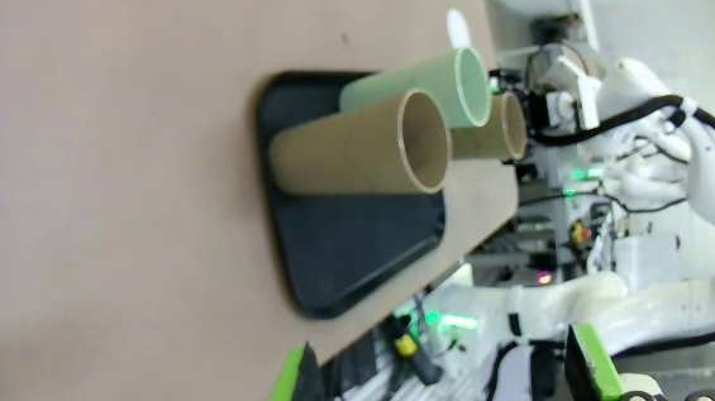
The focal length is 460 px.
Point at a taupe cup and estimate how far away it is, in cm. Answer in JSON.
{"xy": [386, 146], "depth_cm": 35.0}
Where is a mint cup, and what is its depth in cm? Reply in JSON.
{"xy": [453, 76], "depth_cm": 44.8}
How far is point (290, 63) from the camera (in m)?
0.471
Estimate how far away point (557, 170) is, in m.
2.322
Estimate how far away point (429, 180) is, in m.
0.393
